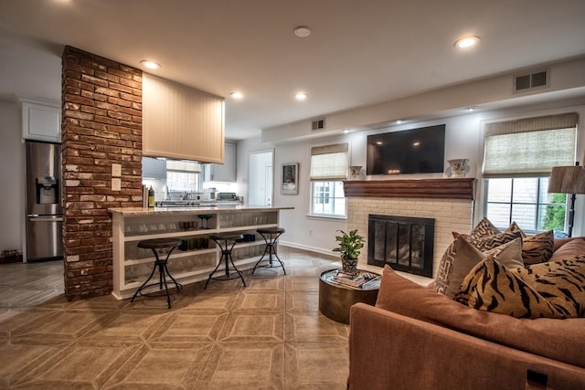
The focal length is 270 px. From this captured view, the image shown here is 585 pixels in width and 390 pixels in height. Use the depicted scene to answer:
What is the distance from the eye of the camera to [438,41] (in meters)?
2.47

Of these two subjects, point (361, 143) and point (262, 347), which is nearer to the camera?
point (262, 347)

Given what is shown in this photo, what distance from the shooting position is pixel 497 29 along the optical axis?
89.0 inches

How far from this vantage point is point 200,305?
2834 mm

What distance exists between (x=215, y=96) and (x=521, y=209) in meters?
4.34

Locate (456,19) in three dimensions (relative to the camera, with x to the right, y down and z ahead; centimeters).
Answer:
(130, -139, 216)

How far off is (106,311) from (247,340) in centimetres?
149

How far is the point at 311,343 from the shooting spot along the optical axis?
2.18m

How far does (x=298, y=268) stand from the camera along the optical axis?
4.26m

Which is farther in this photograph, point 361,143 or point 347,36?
point 361,143

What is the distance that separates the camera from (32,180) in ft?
14.0

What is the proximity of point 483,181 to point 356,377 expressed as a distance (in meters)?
3.43

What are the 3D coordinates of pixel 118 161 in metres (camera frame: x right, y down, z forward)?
(-1.98, -0.38, 3.09)

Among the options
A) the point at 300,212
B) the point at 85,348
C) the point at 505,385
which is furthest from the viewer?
the point at 300,212

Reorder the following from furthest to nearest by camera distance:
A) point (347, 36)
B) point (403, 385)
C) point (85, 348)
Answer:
point (347, 36) > point (85, 348) > point (403, 385)

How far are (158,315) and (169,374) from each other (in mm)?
920

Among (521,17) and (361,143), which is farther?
(361,143)

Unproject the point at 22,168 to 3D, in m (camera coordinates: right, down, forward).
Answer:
(-4.21, -0.41, 4.24)

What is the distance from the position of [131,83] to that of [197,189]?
3807 millimetres

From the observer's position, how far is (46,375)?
1.74 m

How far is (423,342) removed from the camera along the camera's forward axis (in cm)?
100

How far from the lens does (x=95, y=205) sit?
2.93 m

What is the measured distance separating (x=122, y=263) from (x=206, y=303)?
0.97 metres
